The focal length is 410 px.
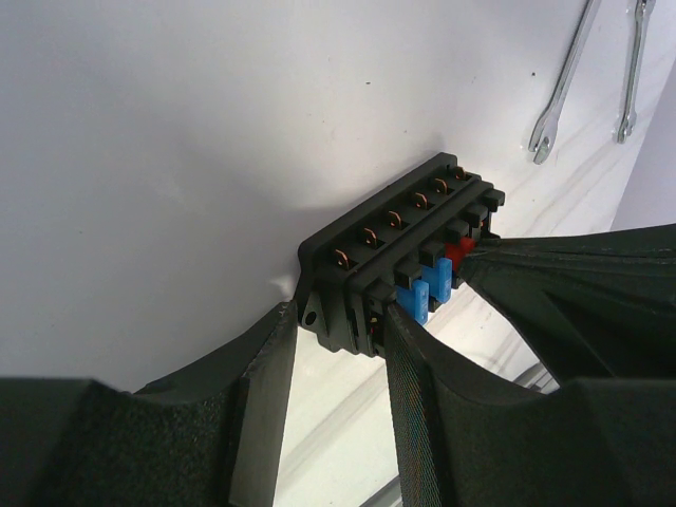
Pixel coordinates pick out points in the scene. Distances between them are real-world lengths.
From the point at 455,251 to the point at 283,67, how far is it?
0.10 m

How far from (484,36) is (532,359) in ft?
1.37

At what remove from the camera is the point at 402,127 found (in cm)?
16.9

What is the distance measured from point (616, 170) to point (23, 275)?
1.900 feet

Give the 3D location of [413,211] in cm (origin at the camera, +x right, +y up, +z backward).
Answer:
(3.0, 1.7, -16.6)

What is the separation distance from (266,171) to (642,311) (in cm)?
11.5

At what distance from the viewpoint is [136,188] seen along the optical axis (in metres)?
0.10

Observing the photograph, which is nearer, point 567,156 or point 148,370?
point 148,370

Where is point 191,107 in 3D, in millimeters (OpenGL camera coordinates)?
(-37, 38, -104)

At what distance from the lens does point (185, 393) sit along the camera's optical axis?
2.72 inches

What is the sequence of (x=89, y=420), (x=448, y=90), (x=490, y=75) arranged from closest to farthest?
(x=89, y=420), (x=448, y=90), (x=490, y=75)

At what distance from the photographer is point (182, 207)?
0.366 ft

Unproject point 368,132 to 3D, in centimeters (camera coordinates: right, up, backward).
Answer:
(1.1, 4.6, -15.5)

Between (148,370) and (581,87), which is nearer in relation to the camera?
(148,370)

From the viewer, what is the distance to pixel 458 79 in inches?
7.33

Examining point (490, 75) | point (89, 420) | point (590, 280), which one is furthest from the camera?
point (490, 75)

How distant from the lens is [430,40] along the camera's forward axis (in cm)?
16.3

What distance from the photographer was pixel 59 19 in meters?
0.08

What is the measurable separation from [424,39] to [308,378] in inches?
5.77

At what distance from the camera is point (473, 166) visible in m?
0.22

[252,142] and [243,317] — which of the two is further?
[243,317]

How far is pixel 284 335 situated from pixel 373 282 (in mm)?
37

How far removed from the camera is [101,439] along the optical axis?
0.117ft
